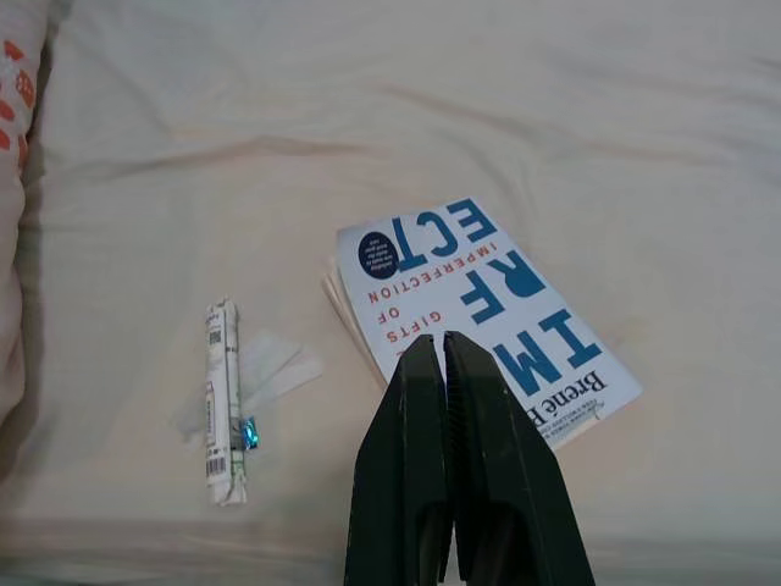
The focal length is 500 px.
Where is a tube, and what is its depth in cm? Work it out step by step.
Location: (225, 419)
Edges: (217, 304), (227, 504)
Size in the image = sqrt((227 - 217)**2 + (504 - 304)**2) = 200 px
Actual size ~ 14.9 cm
Distance = focal length * actual size / size in the image = 500 * 14.9 / 200 = 37.2 cm
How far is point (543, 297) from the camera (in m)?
0.363
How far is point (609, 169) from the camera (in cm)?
42.9
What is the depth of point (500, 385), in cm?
8.4
